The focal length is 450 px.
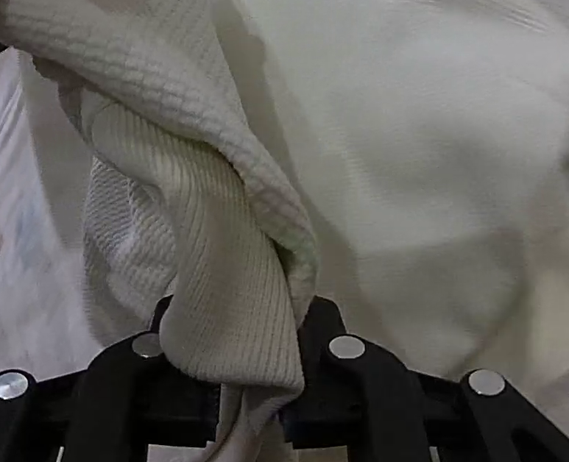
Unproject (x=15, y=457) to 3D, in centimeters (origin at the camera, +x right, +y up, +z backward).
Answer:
(-4.0, -3.8, -5.6)

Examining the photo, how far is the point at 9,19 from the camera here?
73 mm

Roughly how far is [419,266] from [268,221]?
0.266ft

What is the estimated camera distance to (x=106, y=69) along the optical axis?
0.079m

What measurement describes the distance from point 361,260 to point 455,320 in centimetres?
4.2

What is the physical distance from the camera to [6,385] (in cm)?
6.7

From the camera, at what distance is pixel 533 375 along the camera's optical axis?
0.173 metres

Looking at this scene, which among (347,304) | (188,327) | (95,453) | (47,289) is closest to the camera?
(95,453)

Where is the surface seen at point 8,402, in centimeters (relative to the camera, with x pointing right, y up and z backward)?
(-4.6, -3.2, -6.4)

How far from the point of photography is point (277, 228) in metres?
0.093

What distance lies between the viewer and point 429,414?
0.245 ft

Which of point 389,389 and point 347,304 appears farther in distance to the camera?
point 347,304

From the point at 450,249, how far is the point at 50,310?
17.02 inches

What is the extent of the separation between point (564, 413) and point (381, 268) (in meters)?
0.122

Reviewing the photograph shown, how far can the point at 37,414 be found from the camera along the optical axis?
6.8 centimetres

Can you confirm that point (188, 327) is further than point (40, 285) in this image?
No

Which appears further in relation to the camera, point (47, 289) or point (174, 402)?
point (47, 289)

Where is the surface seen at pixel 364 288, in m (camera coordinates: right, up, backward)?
(0.029, -0.021, -0.162)

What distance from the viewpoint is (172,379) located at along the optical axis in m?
0.081

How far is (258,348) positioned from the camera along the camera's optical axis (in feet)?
0.267

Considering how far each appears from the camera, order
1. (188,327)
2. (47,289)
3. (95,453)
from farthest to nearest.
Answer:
(47,289), (188,327), (95,453)

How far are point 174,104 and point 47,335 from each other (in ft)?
1.507
